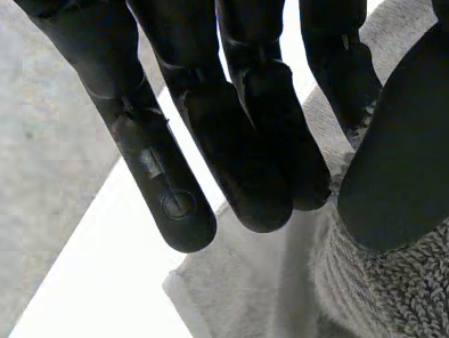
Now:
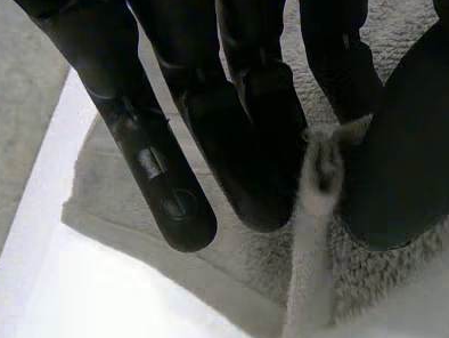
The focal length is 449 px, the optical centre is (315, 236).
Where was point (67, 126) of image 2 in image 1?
[110, 212]
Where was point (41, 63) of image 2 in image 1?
[99, 145]
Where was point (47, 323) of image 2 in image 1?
out of view
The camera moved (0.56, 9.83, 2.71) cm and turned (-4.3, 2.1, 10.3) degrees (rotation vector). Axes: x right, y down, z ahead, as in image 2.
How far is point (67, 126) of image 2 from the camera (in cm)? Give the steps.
In image 1: (110, 212)
Lens distortion: small
With the camera's turn undone = (110, 212) rotated by (4.3, -2.1, -10.3) degrees = (85, 217)
Parallax in y = 217 - 126 = 91 px
Pixels from centre = 217 - 236 = -19 px
Depth = (focal length * move down - pixels from centre * move ahead) / parallax = (449 * 9.83 - (-19) * 2.71) / 91 = (4413.67 - (-51.49)) / 91 = 4465.16 / 91 = 49.1 cm
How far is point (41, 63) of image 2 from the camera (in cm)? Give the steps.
In image 1: (99, 145)
Lens distortion: small
With the camera's turn undone = (99, 145) rotated by (4.3, -2.1, -10.3) degrees = (59, 151)
Parallax in y = 151 - 63 = 88 px
Pixels from centre = 151 - 236 = -85 px
Depth = (focal length * move down - pixels from centre * move ahead) / parallax = (449 * 9.83 - (-85) * 2.71) / 88 = (4413.67 - (-230.35)) / 88 = 4644.02 / 88 = 52.8 cm
